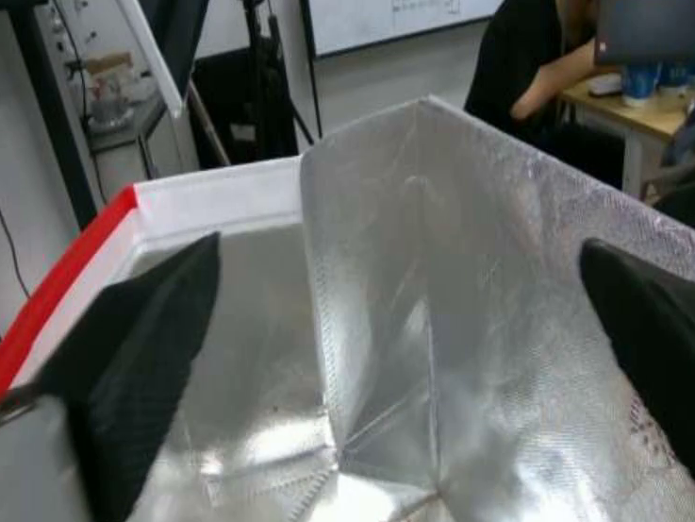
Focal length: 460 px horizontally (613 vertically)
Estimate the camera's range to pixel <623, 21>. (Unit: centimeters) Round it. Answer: approx. 98 cm
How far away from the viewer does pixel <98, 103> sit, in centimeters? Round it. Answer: approx. 152 cm
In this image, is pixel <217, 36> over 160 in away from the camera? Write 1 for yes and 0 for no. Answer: 0
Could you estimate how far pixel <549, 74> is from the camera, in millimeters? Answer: approx. 1253 mm
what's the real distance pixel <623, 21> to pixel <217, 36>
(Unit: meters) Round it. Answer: approx. 1.87 m
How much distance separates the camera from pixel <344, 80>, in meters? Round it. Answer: approx. 2.57 m
